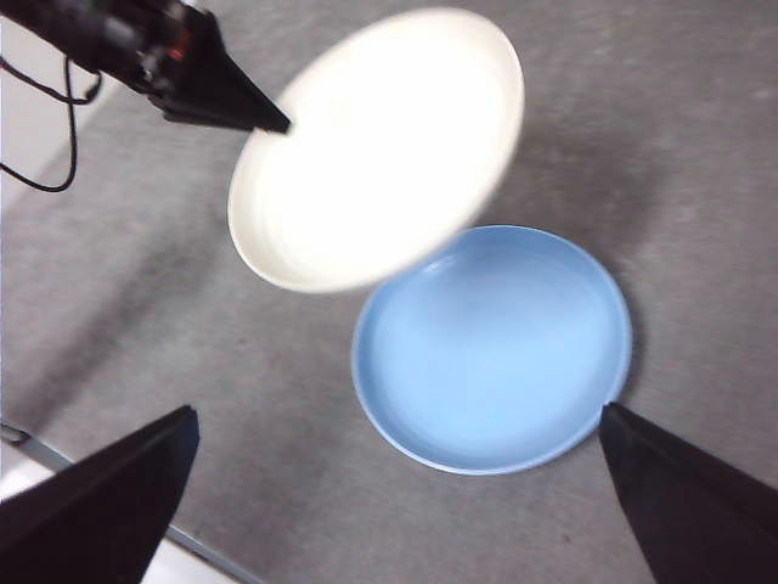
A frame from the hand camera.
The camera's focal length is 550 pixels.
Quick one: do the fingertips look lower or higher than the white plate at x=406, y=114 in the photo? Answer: lower
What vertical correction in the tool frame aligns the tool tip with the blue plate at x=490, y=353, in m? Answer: down: 0.123
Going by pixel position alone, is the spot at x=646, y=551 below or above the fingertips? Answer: below
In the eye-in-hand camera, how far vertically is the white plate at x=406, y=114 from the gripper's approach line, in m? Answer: up: 0.049
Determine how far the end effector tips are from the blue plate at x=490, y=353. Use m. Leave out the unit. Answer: 0.300
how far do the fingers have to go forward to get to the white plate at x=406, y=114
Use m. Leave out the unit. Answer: 0.277
